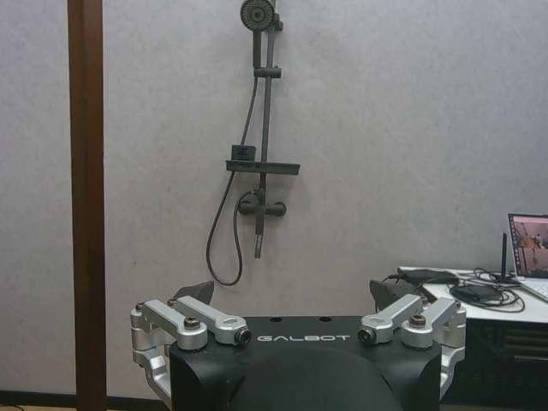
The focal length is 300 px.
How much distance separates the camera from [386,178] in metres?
1.170

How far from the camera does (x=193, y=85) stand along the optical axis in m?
1.163

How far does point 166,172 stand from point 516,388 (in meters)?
1.478

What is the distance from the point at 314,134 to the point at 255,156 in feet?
0.812

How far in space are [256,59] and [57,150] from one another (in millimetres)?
861

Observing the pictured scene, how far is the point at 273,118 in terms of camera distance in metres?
1.168

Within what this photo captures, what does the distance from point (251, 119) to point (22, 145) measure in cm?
92.4

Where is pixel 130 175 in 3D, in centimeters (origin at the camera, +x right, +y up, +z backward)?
(-53.4, 12.3, -120.3)

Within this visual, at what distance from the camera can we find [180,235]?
4.001 feet

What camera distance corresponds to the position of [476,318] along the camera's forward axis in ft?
2.482

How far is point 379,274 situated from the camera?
1204 millimetres

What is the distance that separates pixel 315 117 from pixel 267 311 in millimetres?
803

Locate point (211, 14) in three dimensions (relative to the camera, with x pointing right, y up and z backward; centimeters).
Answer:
(-20.1, 73.2, -113.5)

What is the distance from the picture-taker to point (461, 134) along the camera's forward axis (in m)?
1.141

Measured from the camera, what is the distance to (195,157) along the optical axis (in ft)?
3.901

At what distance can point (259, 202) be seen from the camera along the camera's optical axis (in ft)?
3.726

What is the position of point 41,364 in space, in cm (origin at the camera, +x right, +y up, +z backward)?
(-95.3, -67.9, -127.3)

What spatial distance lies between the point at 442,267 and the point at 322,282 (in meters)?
0.484
